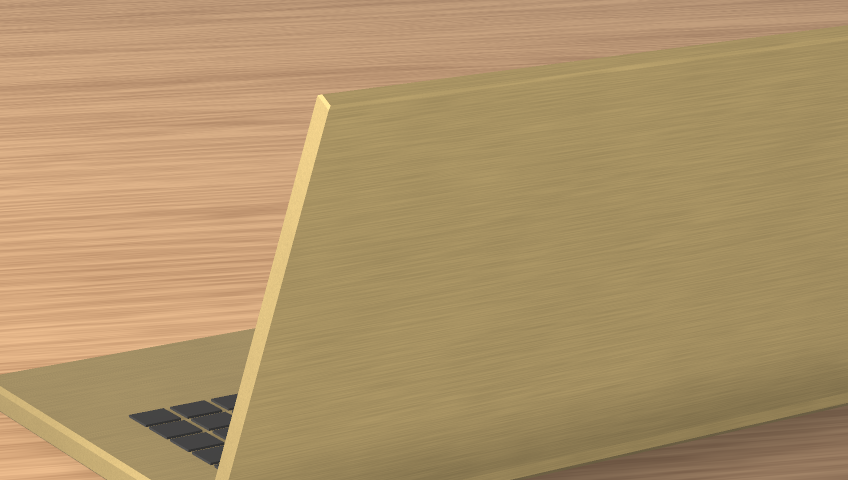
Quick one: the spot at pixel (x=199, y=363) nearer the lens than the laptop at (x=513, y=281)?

No.

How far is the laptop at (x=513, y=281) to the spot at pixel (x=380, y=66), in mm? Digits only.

976

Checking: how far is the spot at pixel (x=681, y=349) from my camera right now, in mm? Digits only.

1027

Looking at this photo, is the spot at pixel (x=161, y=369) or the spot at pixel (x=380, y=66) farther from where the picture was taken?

spot at pixel (x=380, y=66)

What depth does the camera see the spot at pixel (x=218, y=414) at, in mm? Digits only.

1076

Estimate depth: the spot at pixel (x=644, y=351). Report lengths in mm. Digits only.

1015

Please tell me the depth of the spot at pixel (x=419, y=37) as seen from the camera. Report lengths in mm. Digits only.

2026

